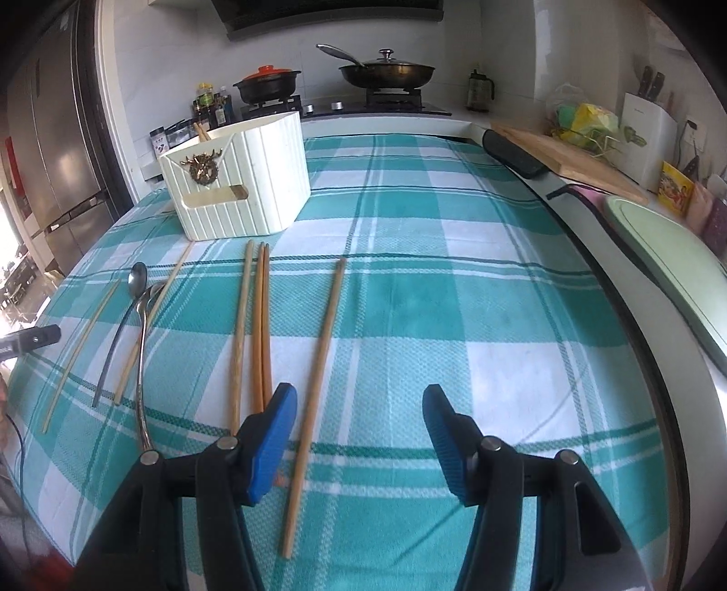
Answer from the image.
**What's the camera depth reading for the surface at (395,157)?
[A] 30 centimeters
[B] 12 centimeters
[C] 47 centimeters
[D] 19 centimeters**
[C]

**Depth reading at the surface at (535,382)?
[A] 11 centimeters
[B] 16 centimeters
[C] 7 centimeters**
[B]

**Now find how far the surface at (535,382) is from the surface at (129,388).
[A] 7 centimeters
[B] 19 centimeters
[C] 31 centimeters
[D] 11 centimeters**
[C]

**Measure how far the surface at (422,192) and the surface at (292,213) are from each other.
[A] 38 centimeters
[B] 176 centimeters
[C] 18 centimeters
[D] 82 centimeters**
[C]

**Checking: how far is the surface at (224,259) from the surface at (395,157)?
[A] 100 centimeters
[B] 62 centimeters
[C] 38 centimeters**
[C]

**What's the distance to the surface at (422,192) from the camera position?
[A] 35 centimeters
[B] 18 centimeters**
[A]

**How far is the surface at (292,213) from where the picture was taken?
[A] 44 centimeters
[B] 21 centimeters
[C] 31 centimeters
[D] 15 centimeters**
[C]

